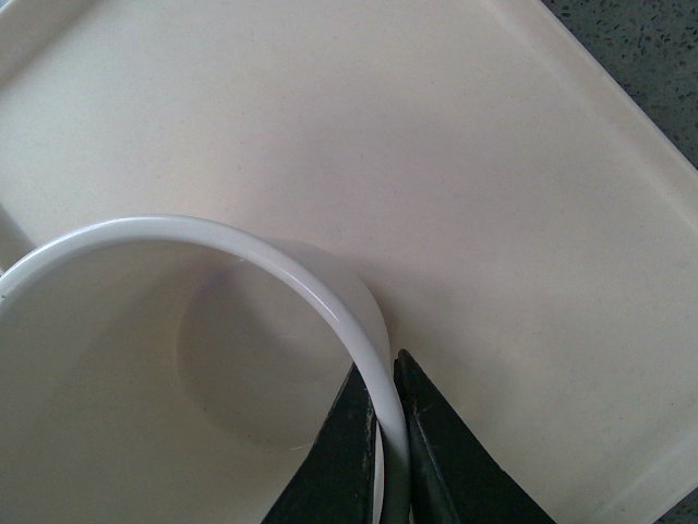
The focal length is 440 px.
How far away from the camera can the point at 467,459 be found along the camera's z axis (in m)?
0.067

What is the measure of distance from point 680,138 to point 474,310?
0.350 ft

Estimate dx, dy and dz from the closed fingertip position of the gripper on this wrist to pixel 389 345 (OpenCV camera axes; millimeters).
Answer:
(8, 8, 69)

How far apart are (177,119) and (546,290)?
0.162 metres

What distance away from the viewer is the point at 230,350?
0.172 m

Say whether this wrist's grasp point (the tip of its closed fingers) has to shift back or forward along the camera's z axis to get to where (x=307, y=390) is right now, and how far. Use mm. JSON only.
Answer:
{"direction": "forward", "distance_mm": 73}

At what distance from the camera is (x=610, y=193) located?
17.0cm

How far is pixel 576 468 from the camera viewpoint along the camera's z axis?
6.59 inches

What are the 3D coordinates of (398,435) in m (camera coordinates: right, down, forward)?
(0.009, 0.030, 0.077)

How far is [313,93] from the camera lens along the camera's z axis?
0.569 feet

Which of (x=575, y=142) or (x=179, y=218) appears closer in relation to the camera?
(x=179, y=218)

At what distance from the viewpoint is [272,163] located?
0.566ft

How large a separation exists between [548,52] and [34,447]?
0.211 m

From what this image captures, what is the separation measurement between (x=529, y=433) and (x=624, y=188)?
0.104m

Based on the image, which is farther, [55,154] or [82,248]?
[55,154]

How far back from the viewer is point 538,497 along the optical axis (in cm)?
16.7

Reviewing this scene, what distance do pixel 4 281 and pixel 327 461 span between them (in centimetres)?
6.8

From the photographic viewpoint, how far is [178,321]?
0.553 ft

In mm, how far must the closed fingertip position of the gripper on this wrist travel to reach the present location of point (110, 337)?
81

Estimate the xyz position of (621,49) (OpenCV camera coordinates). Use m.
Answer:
(0.109, -0.087, 0.172)

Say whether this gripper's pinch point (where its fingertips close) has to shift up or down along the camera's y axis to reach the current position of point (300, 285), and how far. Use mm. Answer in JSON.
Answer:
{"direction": "up", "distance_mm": 19}

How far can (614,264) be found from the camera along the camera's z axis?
0.170 meters

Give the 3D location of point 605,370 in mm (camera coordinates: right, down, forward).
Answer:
(100, 40, 168)

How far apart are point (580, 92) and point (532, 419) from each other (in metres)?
0.130

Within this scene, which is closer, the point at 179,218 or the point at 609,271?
the point at 179,218
